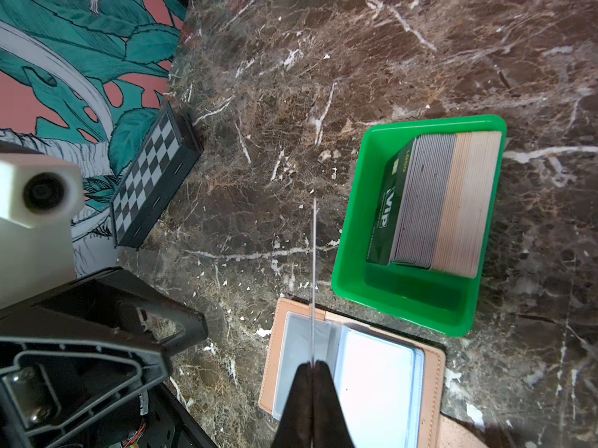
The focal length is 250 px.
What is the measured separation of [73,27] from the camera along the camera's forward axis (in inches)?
20.25

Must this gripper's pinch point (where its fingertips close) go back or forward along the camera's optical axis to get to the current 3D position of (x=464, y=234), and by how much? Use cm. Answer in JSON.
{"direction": "forward", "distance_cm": 5.4}

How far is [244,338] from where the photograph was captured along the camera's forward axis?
29.6 cm

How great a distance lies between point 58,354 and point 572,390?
0.271m

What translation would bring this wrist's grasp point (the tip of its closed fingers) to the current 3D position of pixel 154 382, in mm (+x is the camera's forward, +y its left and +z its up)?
(30, 73, -18)

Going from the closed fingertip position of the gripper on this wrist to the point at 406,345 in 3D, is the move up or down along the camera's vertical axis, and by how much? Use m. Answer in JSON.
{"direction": "down", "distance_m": 0.034}

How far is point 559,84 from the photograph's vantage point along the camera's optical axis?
16.8 centimetres

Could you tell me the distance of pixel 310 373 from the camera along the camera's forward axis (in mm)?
82

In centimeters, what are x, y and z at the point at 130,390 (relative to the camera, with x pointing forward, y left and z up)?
(12.6, 8.4, -7.8)

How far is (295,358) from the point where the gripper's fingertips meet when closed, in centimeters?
16.0

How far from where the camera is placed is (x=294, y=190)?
296mm

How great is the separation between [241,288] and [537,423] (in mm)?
280

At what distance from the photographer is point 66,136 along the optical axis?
1.721 feet

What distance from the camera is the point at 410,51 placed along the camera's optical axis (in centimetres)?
24.2

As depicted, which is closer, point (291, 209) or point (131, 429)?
point (291, 209)

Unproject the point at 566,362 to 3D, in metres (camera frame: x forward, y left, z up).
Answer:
(0.138, -0.158, -0.076)

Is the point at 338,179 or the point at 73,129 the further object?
the point at 73,129

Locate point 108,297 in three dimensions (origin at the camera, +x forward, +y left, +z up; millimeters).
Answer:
(164, 121, -44)

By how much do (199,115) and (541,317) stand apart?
0.526 m

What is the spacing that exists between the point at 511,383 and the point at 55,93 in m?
0.766

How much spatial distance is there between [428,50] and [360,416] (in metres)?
0.302

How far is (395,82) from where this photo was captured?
0.803 feet

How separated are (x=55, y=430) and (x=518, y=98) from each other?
342mm

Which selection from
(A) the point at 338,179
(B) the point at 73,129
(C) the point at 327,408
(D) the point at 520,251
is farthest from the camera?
(B) the point at 73,129

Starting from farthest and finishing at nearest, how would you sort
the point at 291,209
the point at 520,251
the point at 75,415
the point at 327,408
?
the point at 291,209
the point at 520,251
the point at 75,415
the point at 327,408

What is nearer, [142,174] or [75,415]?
[75,415]

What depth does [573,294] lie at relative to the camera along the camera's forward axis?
14.2 centimetres
